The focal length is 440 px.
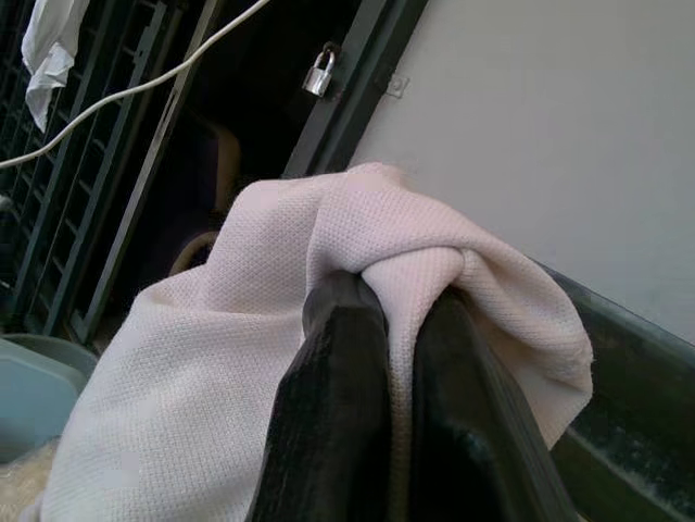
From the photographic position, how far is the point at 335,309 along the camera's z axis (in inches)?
2.68

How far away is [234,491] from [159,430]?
0.019 meters

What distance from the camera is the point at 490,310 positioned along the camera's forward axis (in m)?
0.077

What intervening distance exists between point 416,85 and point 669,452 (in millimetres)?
585

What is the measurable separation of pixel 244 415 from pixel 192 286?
0.118 feet

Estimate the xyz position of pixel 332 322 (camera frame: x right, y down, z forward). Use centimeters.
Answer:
(-0.2, 1.0, 6.6)

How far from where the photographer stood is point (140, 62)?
3.596ft

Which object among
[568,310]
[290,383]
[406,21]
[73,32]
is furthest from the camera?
[73,32]

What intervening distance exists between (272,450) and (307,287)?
0.042 m

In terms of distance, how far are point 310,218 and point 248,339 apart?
0.031 m

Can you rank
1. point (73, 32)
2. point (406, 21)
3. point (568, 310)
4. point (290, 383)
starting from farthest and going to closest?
point (73, 32) > point (406, 21) > point (568, 310) > point (290, 383)

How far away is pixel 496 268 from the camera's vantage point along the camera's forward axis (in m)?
0.079

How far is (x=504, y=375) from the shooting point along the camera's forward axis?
6.0cm

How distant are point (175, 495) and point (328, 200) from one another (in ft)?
0.207

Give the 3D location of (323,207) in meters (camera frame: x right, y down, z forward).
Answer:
(-0.005, -0.010, 0.092)

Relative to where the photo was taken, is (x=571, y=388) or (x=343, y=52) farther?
(x=343, y=52)

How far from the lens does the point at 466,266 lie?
74mm

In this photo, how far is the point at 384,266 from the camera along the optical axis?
7.7 cm

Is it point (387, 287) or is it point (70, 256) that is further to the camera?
point (70, 256)

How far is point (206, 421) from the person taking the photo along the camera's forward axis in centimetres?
8.8

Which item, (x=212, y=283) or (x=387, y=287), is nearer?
(x=387, y=287)

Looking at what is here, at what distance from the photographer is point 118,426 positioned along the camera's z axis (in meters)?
0.090

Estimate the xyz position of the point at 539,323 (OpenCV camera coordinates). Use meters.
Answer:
(0.036, 0.013, 0.083)
